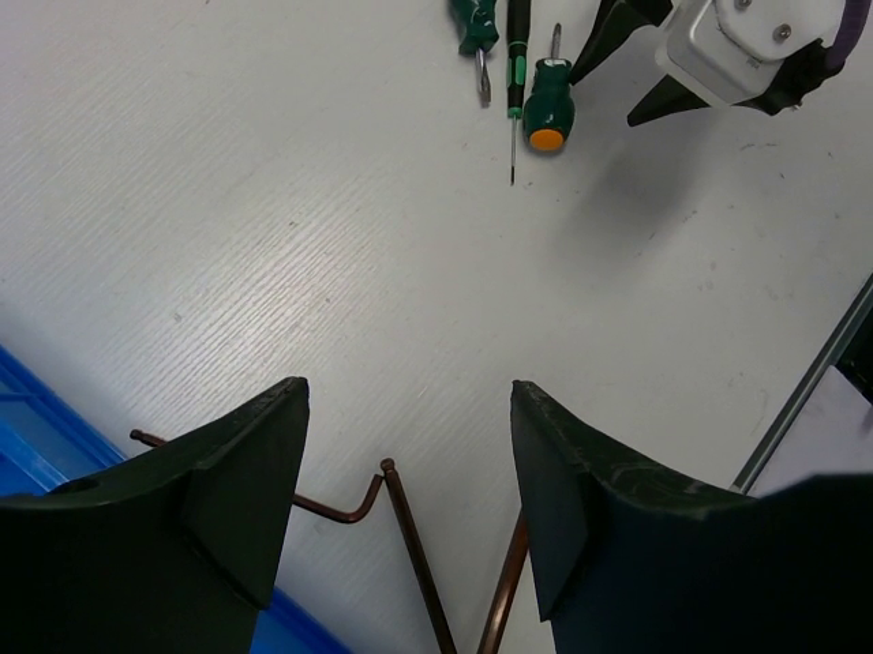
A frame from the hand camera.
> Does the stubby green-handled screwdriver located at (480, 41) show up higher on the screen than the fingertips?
yes
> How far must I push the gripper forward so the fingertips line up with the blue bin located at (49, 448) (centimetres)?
2.9 cm
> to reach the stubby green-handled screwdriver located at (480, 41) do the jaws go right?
yes
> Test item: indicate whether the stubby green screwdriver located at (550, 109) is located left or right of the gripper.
right
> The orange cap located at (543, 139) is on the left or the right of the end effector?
right
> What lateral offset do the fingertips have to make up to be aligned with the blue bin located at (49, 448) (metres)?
left 0.167 m
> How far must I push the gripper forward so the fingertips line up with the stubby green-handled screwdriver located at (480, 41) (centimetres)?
29.8 cm
